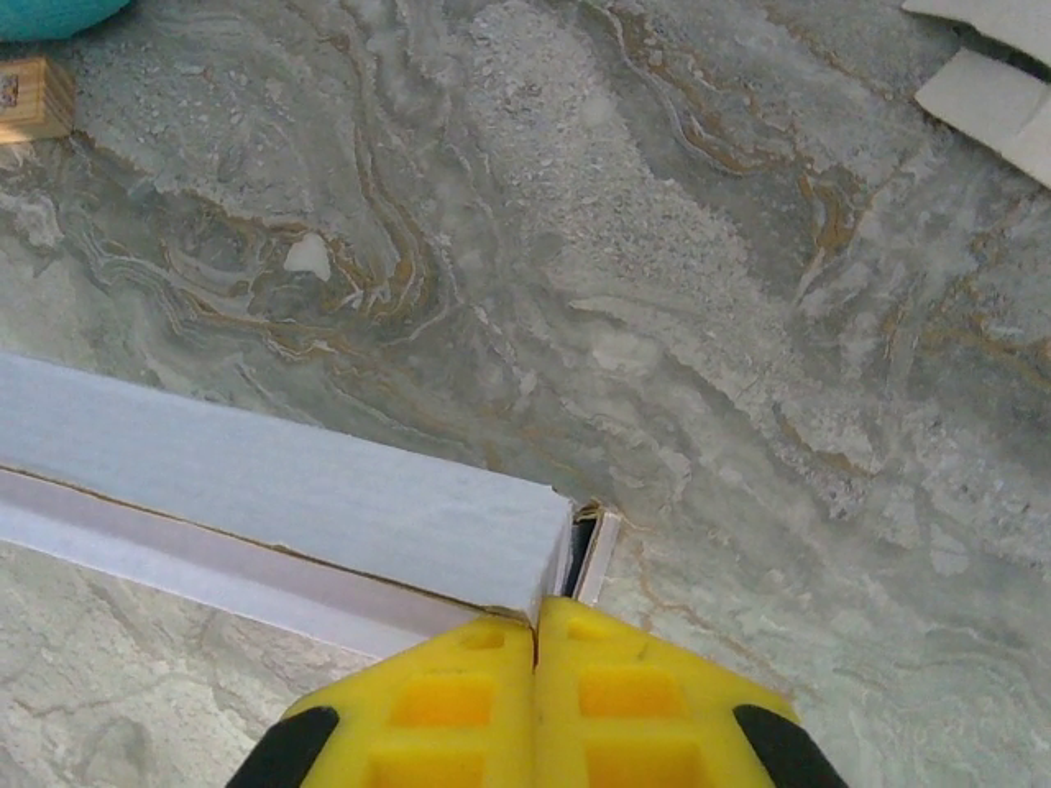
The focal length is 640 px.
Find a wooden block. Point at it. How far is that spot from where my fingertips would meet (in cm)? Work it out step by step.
Where the fingertips would meet: pixel (535, 637), depth ≈ 9.3 cm
Wooden block: pixel (33, 99), depth ≈ 27.5 cm
Forward = object depth − fingertip depth = 27.5 − 9.3 = 18.2 cm
Right of the fingertips ≈ -21.5 cm
Down from the fingertips ≈ -16.3 cm
Straight-line distance = √(forward² + right² + down²) = √(18.2² + (-21.5)² + (-16.3)²) = 32.5 cm
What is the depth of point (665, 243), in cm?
23.3
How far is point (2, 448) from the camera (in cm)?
10.7
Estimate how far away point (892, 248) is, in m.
0.22
